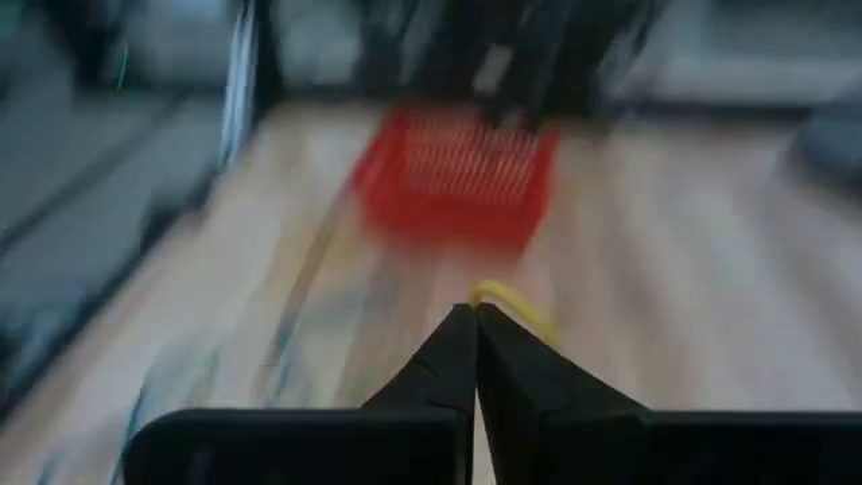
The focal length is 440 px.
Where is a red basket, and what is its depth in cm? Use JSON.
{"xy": [450, 174], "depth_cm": 40.7}
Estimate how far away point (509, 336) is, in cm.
8.5
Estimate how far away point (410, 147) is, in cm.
40.7
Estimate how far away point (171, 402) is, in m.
0.26
